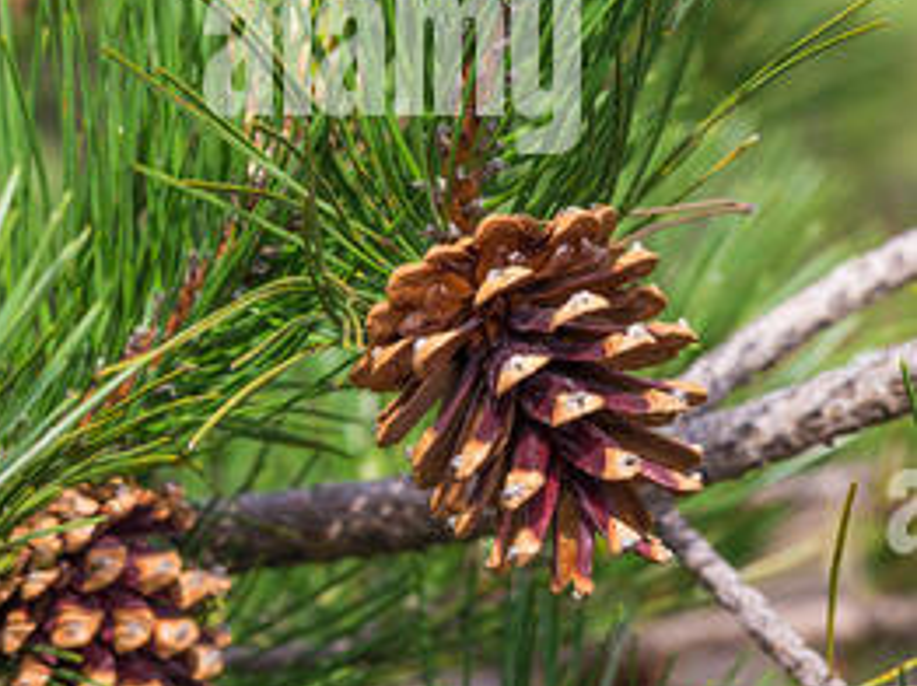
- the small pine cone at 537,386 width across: 5.7 cm
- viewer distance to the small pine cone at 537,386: 40.0 cm
